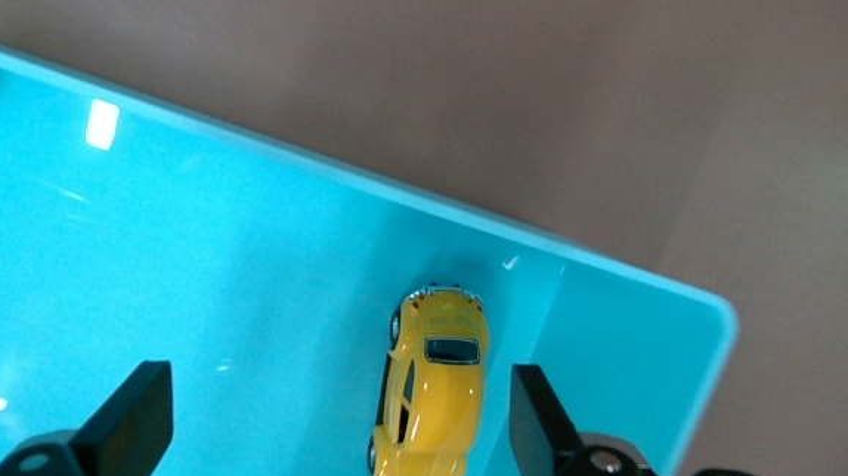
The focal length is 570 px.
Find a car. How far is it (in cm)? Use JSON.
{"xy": [423, 439], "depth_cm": 23.7}
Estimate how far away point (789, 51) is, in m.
0.306
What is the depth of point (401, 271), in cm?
27.8
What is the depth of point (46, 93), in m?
0.240
